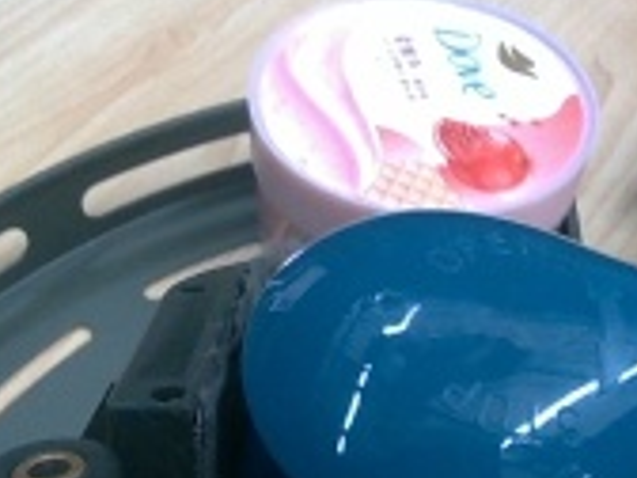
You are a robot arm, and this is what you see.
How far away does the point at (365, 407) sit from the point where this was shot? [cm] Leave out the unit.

7.5

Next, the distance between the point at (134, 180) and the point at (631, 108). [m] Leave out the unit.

0.203

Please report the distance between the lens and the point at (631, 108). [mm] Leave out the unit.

344

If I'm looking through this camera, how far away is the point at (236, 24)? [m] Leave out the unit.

0.376

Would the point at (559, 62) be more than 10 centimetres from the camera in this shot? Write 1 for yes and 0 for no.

1

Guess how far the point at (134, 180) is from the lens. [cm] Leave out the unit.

30.2

